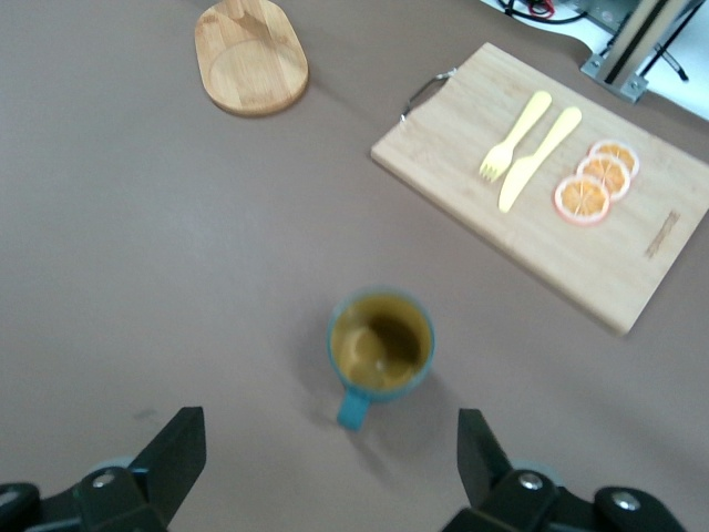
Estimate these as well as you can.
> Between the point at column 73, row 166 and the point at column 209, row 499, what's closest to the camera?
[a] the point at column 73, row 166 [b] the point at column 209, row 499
b
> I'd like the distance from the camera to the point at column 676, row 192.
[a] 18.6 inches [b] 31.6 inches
a
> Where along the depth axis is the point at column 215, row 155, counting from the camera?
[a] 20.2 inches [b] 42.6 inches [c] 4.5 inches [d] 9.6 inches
a
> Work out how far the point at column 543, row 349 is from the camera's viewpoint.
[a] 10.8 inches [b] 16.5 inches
b
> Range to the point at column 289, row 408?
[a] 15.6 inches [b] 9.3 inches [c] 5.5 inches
a
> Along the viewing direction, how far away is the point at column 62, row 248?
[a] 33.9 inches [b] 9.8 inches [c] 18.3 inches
c
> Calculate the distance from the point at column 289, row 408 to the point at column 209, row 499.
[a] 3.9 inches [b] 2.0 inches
a
